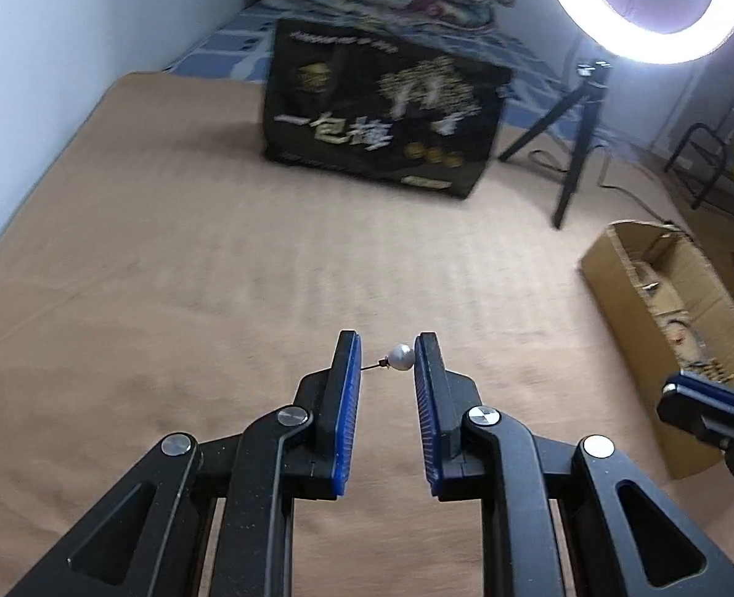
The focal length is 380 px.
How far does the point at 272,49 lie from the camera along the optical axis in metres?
0.286

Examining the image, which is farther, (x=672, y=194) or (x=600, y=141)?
(x=672, y=194)

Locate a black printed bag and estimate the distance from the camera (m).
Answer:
[383,122], 0.334 m

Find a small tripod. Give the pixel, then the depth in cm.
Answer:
(580, 149), 36.0 cm

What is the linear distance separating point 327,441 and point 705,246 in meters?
1.849

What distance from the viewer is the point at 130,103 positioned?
1.220 ft

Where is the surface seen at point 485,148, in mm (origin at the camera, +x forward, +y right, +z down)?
(343, 118, -147)

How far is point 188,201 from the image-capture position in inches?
12.16

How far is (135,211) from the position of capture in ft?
0.942

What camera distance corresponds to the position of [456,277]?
1.045 ft

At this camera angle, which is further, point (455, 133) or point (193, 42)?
point (193, 42)

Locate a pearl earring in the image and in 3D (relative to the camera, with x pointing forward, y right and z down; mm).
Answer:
(401, 356), at (119, 11, 18)

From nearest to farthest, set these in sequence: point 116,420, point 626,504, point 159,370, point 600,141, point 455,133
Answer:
point 626,504 → point 116,420 → point 159,370 → point 455,133 → point 600,141

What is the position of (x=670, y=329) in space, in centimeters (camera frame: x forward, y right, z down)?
(32.4, 33.6, 4.8)

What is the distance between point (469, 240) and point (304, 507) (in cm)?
27.3

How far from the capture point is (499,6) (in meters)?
0.819

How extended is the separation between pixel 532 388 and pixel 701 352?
26.3 cm

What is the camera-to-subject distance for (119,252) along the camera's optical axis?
0.260 meters

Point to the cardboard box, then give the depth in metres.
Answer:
(630, 307), 0.281 metres

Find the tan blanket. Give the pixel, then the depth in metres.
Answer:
[186,289], 0.258 metres

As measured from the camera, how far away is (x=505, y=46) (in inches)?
40.45

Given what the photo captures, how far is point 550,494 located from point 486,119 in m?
0.346
